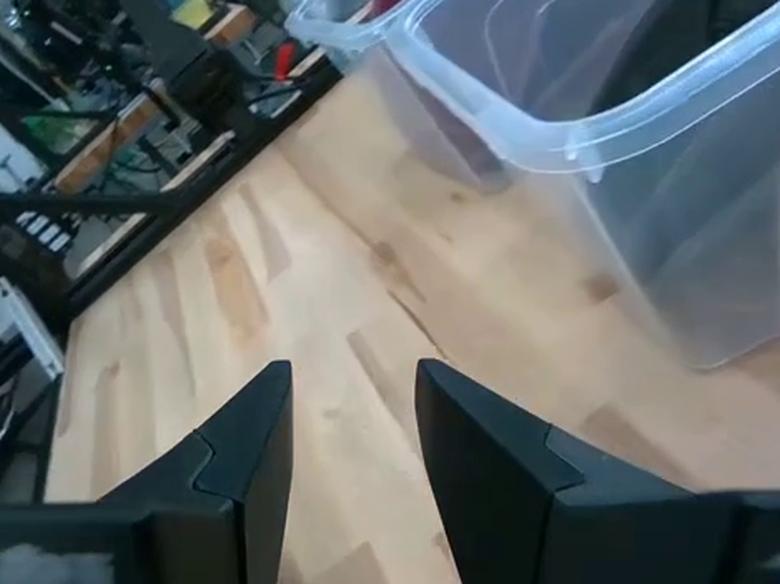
distance left right from fingers to the bin at (672, 133)? Reply in plain English.
The left/right gap between the gripper fingers and the bin at (672, 133) measures 7.4 centimeters to the right.
in gripper frame, up/down to the bin at (672, 133)? Reply in plain English.
In the wrist camera image, the vertical offset of the bin at (672, 133) from the gripper's pointing line is 4.7 centimeters up.
Still short of the bin at (672, 133) after the jaws advance 1.6 centimeters straight ahead? (Y/N)
Y
